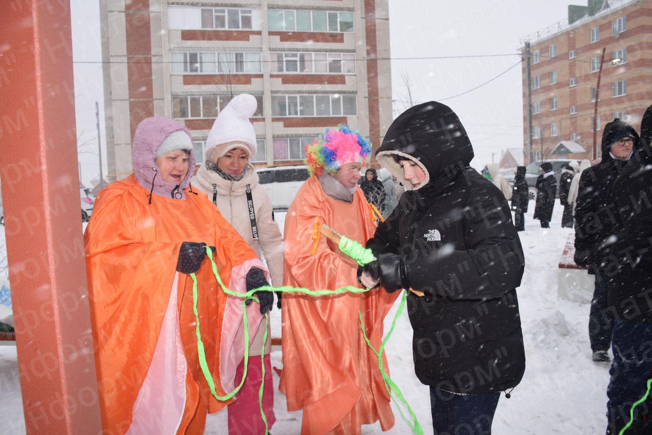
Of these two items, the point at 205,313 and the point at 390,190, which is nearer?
the point at 205,313

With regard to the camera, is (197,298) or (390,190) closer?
(197,298)

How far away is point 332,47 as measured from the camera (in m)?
24.8

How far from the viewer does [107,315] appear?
2.10 m

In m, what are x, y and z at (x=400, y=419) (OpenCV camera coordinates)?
(0.56, 1.52, 3.16)

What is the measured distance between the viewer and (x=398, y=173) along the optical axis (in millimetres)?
2281

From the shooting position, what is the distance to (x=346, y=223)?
3068 mm

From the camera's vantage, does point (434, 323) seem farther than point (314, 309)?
No

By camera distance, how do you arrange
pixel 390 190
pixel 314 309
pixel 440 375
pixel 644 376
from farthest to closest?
1. pixel 390 190
2. pixel 314 309
3. pixel 644 376
4. pixel 440 375

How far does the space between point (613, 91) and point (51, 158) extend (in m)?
45.5

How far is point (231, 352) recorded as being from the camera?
107 inches

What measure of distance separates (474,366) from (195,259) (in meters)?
1.42

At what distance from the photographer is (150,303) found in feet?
7.11

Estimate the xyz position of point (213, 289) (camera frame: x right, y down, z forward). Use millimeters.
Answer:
(-727, 465, 2699)

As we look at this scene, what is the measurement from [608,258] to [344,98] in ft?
78.1

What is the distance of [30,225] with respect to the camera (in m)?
1.07

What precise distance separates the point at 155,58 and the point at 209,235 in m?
23.8

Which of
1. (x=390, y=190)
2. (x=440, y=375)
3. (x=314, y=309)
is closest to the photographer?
(x=440, y=375)

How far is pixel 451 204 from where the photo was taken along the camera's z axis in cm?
181

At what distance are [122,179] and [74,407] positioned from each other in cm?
158

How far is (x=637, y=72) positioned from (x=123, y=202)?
141 ft

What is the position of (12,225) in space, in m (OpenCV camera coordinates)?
(-0.79, 0.02, 1.05)

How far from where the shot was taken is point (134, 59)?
22875 mm
